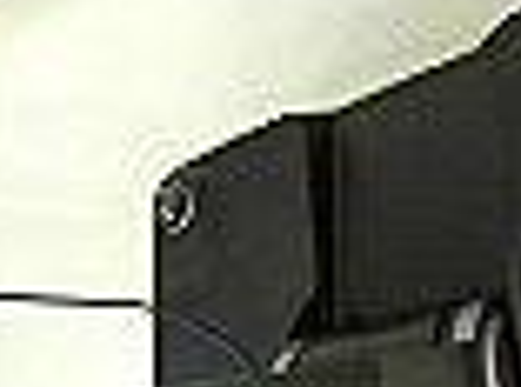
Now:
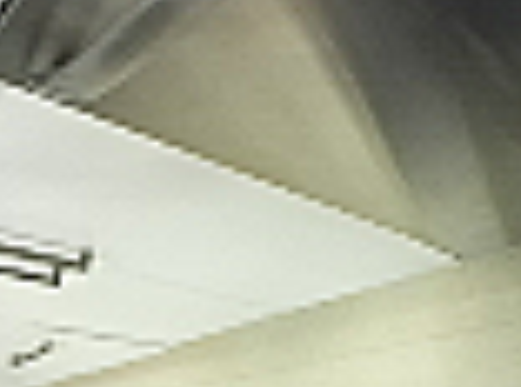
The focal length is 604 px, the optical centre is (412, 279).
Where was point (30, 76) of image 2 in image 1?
out of view
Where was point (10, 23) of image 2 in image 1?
out of view
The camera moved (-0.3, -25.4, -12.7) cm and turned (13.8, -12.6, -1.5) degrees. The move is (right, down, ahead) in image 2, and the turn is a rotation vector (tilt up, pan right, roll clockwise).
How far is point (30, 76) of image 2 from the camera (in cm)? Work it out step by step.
Same point in image 1: out of view, so can't triangulate
Estimated depth ≈ 48.7 cm
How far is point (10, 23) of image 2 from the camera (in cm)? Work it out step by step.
Same point in image 1: out of view, so can't triangulate
Estimated depth ≈ 43.0 cm
